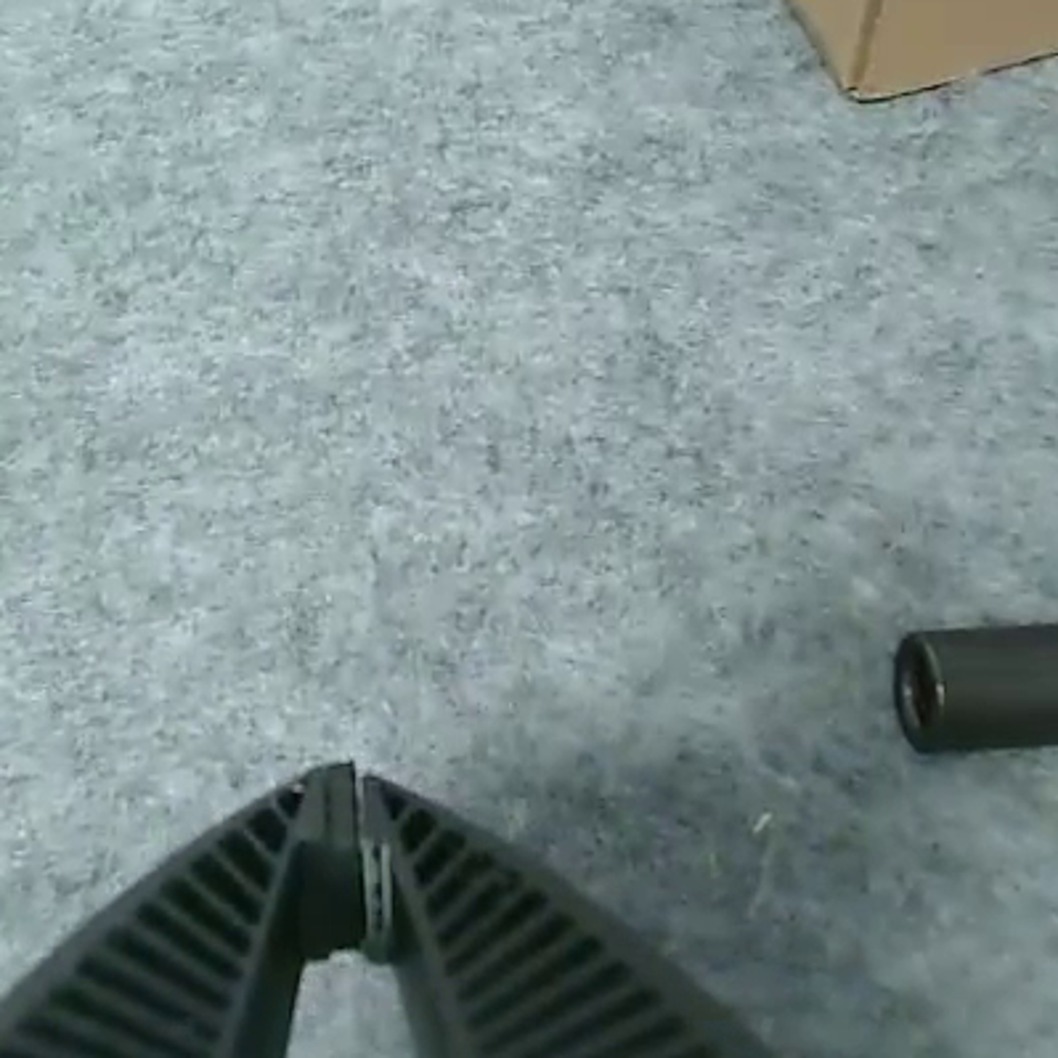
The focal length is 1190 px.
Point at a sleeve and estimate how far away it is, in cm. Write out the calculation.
Pixel: (1043, 685)
Opposite edges: (1036, 623), (1044, 745)
Size in pixels = √((1044 - 1036)² + (745 - 623)²) = 122 px
Real size ≈ 1.7 cm
Depth = focal length × real size / size in pixels = 1190 × 1.7 / 122 = 16.6 cm
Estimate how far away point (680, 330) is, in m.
0.222
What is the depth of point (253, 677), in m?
0.198
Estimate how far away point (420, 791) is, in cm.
18.6
